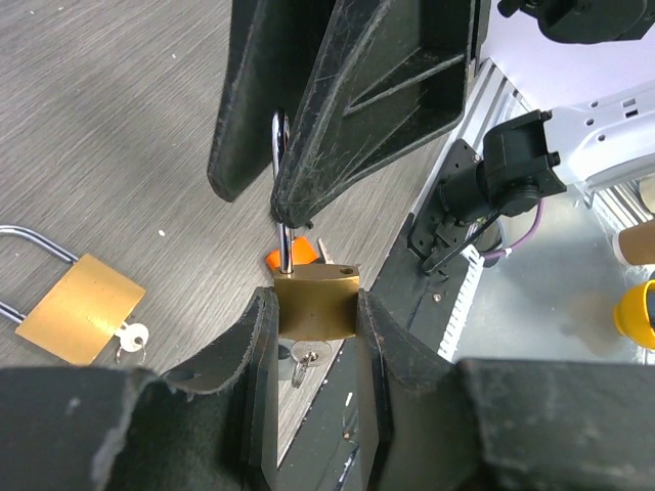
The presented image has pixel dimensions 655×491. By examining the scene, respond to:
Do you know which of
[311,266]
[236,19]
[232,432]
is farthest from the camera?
[311,266]

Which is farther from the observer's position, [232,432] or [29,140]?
[29,140]

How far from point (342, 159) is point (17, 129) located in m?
0.291

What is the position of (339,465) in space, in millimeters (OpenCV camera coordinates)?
(9, 192, 350)

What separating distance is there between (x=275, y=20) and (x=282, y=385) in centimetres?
29.2

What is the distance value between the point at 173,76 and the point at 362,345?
351mm

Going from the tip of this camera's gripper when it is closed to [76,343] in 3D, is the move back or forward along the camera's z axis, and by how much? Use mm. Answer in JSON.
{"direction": "forward", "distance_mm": 115}

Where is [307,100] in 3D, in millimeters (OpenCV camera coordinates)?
(-6, -41, 113)

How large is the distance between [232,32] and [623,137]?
0.347 meters

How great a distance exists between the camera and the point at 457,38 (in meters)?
0.130

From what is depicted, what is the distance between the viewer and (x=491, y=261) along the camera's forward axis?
1.737ft

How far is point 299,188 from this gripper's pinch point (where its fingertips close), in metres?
0.049

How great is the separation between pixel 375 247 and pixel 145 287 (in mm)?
232

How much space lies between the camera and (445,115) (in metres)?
0.148

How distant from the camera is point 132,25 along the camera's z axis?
1.173 feet

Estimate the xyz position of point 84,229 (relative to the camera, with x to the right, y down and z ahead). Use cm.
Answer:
(-18.2, -1.3, 29.7)

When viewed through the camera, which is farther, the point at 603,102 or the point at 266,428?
the point at 603,102

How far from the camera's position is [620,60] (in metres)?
0.580

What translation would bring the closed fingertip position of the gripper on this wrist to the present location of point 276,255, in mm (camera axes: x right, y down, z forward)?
(-42, -12, 205)

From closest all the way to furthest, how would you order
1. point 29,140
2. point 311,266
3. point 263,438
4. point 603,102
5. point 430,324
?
point 263,438 < point 311,266 < point 29,140 < point 603,102 < point 430,324

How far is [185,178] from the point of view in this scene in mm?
347

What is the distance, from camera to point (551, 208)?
640 mm

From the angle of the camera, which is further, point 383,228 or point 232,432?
point 383,228

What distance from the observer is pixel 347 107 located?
0.388ft

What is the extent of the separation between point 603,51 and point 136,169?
2.143ft

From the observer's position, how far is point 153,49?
362mm

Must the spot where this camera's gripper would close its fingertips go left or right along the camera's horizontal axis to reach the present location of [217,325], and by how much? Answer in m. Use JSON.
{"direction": "left", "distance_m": 0.088}
